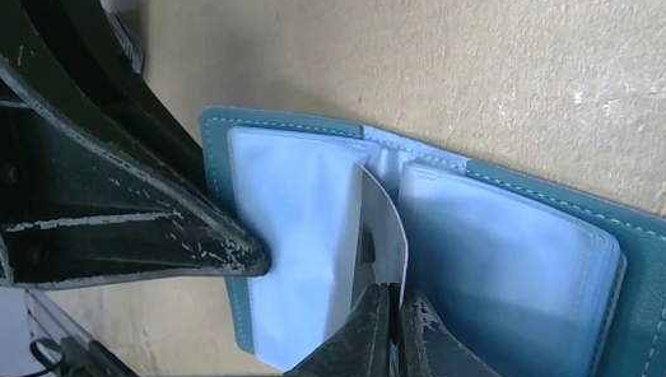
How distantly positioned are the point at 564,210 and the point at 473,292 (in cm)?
3.4

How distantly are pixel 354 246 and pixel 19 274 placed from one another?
0.105 metres

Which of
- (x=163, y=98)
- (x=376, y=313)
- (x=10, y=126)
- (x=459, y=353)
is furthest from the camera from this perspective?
(x=163, y=98)

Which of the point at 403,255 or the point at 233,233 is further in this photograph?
the point at 233,233

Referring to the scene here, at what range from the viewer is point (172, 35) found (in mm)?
288

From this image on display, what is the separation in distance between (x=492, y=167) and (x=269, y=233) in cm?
9.0

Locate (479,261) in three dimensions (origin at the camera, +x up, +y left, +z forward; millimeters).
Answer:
(-18, -37, 134)

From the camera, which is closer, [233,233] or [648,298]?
[648,298]

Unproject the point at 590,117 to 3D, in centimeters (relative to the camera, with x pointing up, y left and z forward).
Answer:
(1.5, -5.4, 11.1)

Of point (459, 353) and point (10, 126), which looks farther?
point (10, 126)

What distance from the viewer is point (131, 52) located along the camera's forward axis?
0.318 meters

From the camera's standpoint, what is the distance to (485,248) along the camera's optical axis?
0.132 metres

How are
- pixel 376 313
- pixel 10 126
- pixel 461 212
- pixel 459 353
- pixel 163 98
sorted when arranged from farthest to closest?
pixel 163 98 → pixel 10 126 → pixel 461 212 → pixel 376 313 → pixel 459 353

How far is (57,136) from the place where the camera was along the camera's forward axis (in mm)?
173

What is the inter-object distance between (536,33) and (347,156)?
2.64 inches

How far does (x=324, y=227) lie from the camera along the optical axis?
181mm

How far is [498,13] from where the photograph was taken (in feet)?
0.420

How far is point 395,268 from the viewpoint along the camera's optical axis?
14.4cm

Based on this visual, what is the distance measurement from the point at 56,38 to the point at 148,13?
0.134 meters

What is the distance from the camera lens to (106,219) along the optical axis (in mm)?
184

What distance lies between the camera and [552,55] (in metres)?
0.118

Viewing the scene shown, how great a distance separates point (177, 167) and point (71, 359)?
39.8 centimetres

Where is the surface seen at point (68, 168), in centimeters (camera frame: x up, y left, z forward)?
(0.6, 7.9, 17.8)
